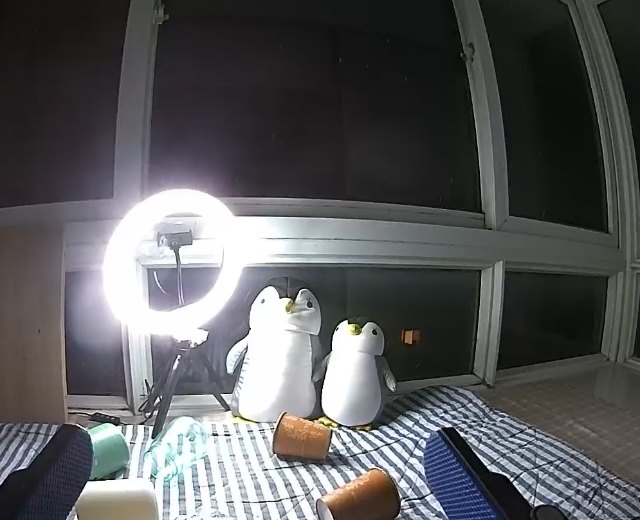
- Where along the depth axis is the spot at pixel (x=251, y=417), counting from the camera? Report lengths in centimetres. A rough figure will do.
- Approximately 74 centimeters.
- Which is the more faraway one, the spot at pixel (x=208, y=31) or the spot at pixel (x=456, y=106)?
- The spot at pixel (x=456, y=106).
- Can you tell how far the spot at pixel (x=180, y=11) is from the camera? Report lengths in centimetres. A rough figure will do.
- Approximately 81 centimeters.
- How far is the spot at pixel (x=170, y=381) from where the picture was taken? Report lengths in centimetres. A rough figure will do.
- Approximately 70 centimeters.
- If I drew a straight line from the spot at pixel (x=325, y=369) to the spot at pixel (x=180, y=11), how long would it be? Report lengths in centimetres. A rough figure will do.
- Approximately 91 centimeters.
- Camera distance of the spot at pixel (x=464, y=397)? Report lengths in centimetres. A rough figure will do.
- Approximately 76 centimeters.
- does the spot at pixel (x=325, y=369) sit further than 100 centimeters away from the lens
(Y/N)
- N.
- What is the distance between the spot at pixel (x=456, y=106) and the spot at pixel (x=251, y=417), measured point to point? Report lengths in centimetres. A rough figure will do.
- Approximately 97 centimeters.
